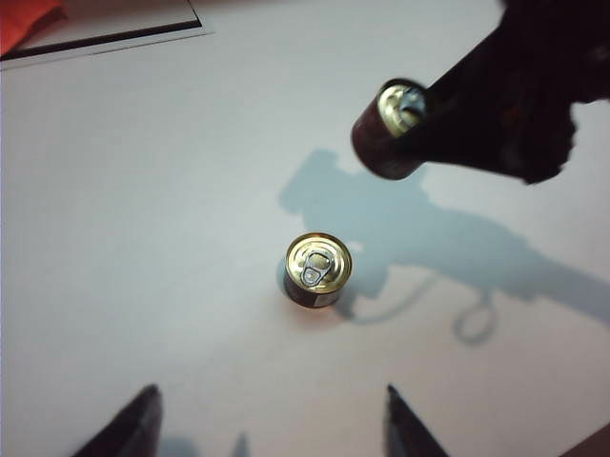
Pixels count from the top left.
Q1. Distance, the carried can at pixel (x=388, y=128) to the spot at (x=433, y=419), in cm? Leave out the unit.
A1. 22.2

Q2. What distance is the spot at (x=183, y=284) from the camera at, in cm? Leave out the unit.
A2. 35.9

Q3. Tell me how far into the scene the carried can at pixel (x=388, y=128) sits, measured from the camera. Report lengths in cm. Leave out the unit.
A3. 25.6

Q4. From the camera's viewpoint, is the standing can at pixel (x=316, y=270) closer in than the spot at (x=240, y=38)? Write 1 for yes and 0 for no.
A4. 1

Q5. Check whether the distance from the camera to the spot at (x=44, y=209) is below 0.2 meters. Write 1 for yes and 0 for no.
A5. 0

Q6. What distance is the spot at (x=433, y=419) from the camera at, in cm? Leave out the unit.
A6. 32.9

